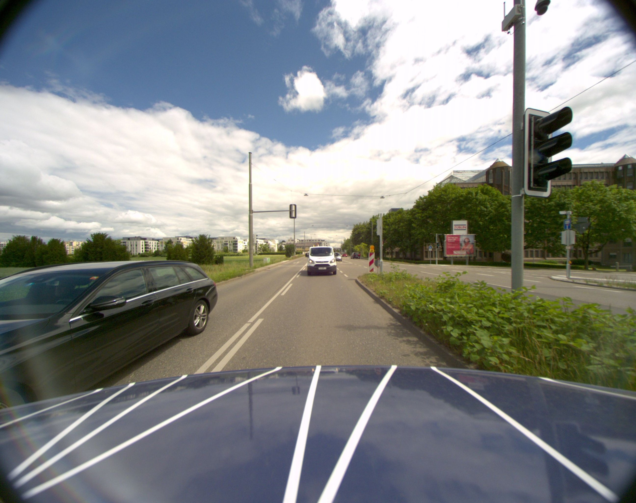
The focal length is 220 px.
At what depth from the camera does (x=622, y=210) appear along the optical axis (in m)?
26.9

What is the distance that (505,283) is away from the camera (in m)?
11.3

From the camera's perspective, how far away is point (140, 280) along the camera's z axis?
3379 millimetres

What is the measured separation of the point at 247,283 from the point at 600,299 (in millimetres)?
14121

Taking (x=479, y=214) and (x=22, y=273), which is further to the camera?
(x=479, y=214)

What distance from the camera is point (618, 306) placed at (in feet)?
21.1

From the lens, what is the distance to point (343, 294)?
28.1 feet

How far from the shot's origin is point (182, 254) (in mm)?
33696

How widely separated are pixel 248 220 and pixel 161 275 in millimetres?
17702

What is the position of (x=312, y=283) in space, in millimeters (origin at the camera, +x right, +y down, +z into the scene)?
(-337, 1565, 11907)

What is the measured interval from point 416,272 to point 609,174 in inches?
2899

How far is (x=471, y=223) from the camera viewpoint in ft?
123

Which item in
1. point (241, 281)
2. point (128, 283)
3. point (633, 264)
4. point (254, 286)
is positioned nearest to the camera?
point (128, 283)

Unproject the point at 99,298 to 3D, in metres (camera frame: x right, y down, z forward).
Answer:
(-2.60, 0.53, 2.64)

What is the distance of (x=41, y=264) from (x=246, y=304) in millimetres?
48072

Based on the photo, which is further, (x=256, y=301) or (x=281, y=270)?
(x=281, y=270)

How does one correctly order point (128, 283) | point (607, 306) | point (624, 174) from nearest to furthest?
point (128, 283), point (607, 306), point (624, 174)

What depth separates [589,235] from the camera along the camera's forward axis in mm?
30459

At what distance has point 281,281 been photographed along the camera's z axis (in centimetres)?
1314

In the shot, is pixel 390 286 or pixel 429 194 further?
pixel 429 194

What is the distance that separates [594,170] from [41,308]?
8845 cm

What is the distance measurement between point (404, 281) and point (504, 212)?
3178 centimetres

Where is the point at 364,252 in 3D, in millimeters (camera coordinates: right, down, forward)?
(14654, -445, 71454)
